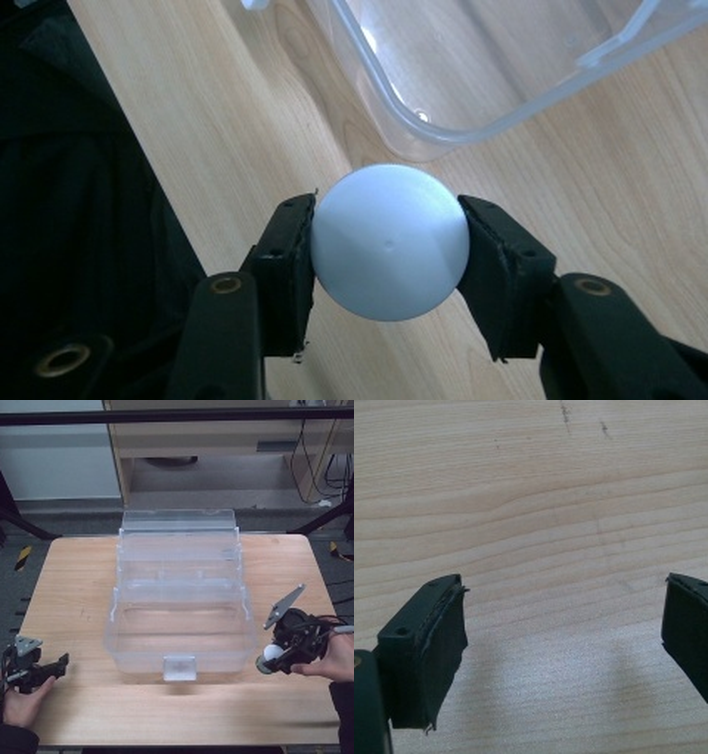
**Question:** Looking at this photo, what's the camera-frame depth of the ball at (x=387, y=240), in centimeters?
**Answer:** 8.4 cm.

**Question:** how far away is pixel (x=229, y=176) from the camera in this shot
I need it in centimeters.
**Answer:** 25.0 cm.

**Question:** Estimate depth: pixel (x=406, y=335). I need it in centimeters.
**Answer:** 24.2 cm.

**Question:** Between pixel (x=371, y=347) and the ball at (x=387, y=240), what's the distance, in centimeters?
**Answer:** 18.1 cm.

